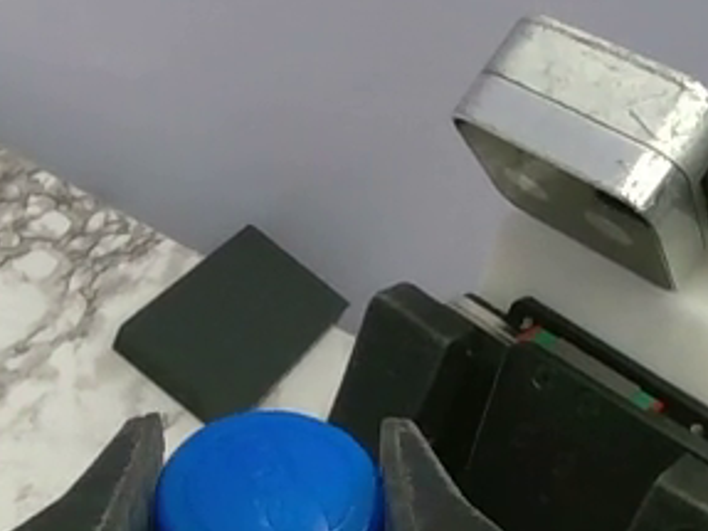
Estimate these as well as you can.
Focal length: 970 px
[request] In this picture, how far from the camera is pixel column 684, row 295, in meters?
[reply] 0.184 m
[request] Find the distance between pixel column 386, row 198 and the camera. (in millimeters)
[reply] 717 mm
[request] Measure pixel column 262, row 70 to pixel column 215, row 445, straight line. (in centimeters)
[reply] 57.5 cm
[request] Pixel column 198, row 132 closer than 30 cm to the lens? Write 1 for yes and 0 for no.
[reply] 0
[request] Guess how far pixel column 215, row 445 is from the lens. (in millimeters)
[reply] 126 mm
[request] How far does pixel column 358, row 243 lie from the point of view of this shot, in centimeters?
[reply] 74.9 cm
